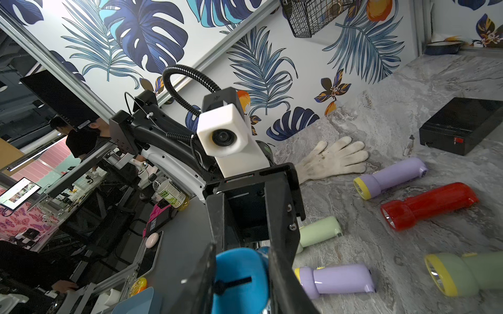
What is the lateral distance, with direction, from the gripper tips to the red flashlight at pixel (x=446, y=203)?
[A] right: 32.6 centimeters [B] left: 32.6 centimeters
A
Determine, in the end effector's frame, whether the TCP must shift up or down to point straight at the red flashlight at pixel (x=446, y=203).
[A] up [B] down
B
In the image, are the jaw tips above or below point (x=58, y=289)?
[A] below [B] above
B
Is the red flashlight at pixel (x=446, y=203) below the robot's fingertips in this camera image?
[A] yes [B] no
B
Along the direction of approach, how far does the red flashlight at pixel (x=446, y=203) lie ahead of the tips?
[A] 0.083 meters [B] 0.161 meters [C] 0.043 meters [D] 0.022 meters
B
